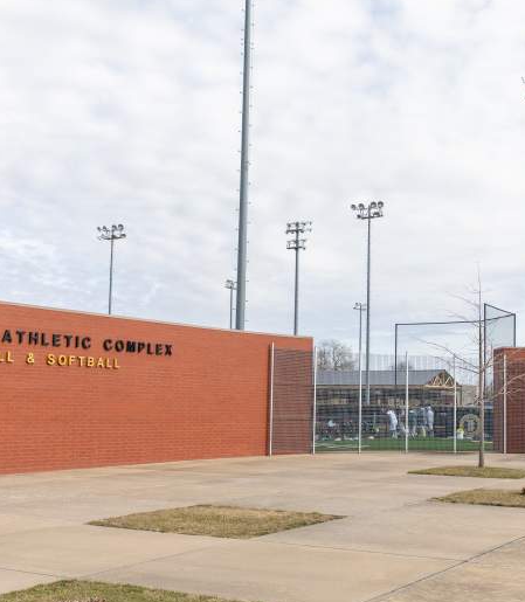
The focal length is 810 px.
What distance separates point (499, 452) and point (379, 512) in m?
16.9

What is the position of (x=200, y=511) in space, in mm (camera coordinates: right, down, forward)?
(-930, 3156, 12032)

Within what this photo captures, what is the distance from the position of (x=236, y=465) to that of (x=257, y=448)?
3.85 meters

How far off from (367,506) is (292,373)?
13959 mm

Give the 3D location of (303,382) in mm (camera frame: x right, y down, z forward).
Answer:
(1375, 2755, 27075)

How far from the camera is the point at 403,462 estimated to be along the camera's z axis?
76.4 feet

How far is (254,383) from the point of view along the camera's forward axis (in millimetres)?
25379

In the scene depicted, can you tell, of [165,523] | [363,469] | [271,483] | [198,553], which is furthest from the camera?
[363,469]

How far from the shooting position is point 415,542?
925cm

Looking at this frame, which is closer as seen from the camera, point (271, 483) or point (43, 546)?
point (43, 546)

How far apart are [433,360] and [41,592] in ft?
72.2

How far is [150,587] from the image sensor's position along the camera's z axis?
6927 millimetres

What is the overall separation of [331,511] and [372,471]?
7.86 m

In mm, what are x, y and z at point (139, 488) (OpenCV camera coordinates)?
(-2393, 3650, 15722)

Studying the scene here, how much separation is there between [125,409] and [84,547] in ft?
41.3

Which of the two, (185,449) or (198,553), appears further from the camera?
(185,449)

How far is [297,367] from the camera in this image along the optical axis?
26.9 metres

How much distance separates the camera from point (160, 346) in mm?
22534

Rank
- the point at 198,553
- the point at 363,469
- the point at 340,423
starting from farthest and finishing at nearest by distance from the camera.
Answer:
the point at 340,423 > the point at 363,469 > the point at 198,553

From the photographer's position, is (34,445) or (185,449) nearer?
(34,445)

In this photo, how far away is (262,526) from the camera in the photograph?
10494mm

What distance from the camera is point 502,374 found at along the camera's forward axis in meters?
27.4

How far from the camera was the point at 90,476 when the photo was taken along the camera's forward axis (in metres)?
18.2
